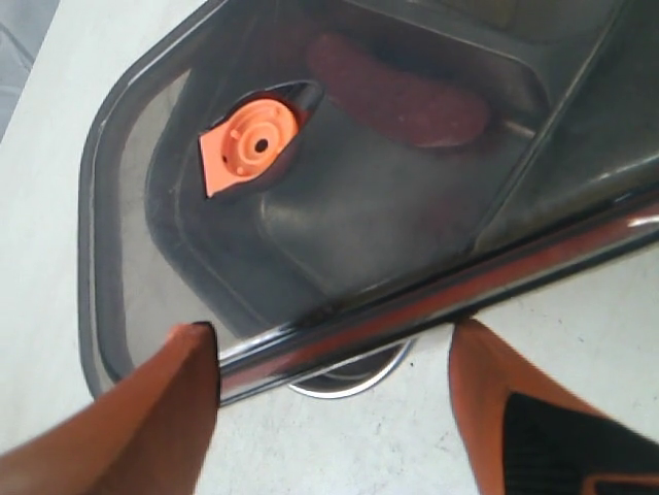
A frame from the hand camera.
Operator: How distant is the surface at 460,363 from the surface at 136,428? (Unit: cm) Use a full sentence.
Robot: The distance of the surface at 136,428 from the surface at 460,363 is about 7 cm.
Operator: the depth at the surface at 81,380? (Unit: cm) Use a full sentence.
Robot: Seen from the camera, the surface at 81,380 lies at a depth of 34 cm.
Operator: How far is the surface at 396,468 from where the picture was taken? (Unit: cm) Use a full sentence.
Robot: The surface at 396,468 has a depth from the camera of 20 cm.
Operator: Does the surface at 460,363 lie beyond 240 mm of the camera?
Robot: no
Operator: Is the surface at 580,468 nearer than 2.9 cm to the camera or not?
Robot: no
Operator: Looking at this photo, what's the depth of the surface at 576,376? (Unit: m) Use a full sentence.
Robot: The surface at 576,376 is at a depth of 0.18 m.
